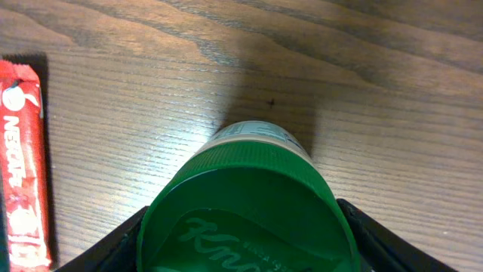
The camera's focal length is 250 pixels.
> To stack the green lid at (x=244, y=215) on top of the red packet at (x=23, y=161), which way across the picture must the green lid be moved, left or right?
left
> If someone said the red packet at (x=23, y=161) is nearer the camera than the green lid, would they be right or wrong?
wrong
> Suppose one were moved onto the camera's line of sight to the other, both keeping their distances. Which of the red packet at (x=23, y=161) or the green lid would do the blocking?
the green lid
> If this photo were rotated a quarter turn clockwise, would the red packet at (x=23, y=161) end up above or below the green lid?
above
